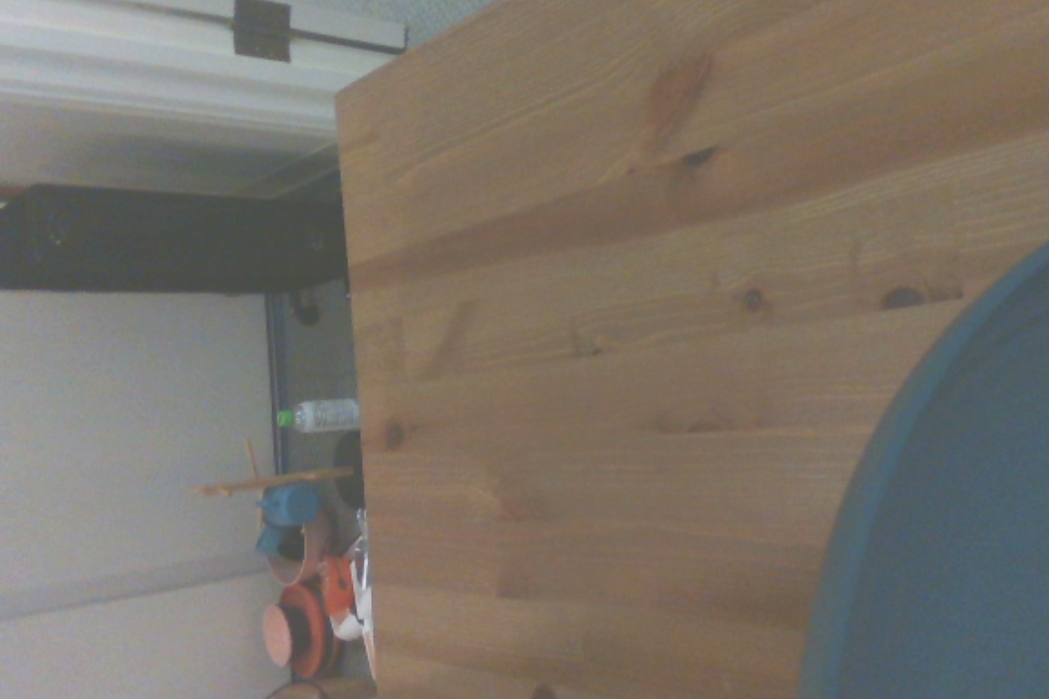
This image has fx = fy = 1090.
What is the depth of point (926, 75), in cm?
45.6
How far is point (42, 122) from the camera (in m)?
1.737
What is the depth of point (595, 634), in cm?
60.7
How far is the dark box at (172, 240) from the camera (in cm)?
202.4
